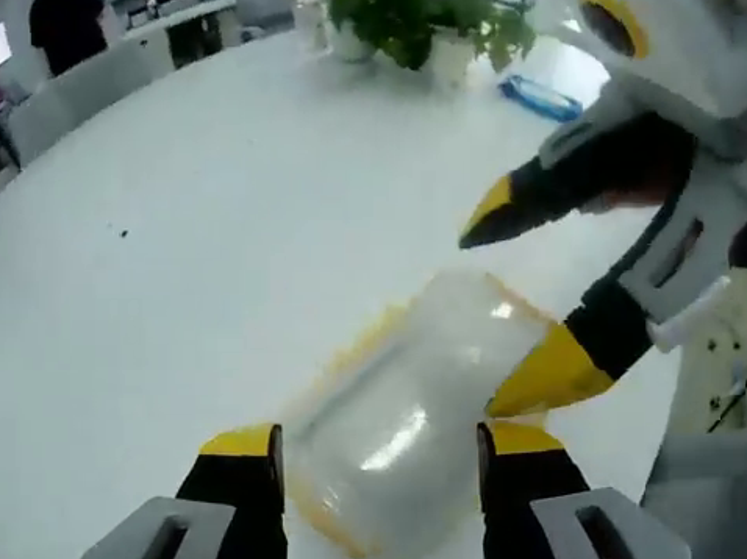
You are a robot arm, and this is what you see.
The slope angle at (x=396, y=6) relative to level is 70 degrees.
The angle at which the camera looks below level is 56 degrees.
